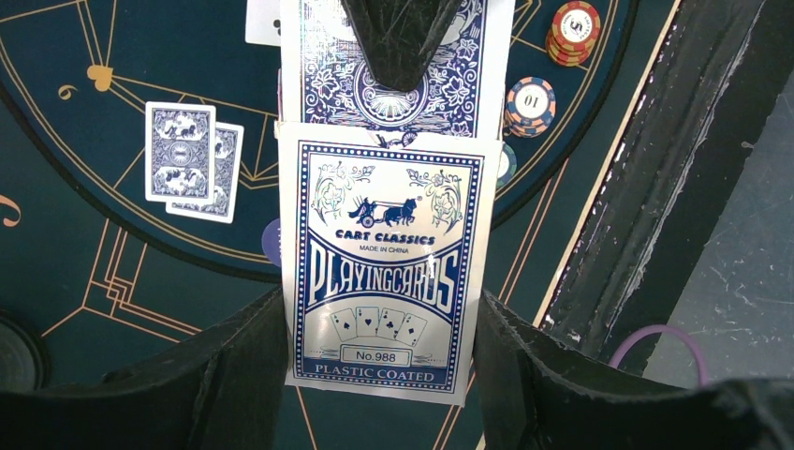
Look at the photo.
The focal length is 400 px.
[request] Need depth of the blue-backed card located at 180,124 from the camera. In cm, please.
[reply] 35.6 centimetres
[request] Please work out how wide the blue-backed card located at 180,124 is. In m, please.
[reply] 0.062 metres
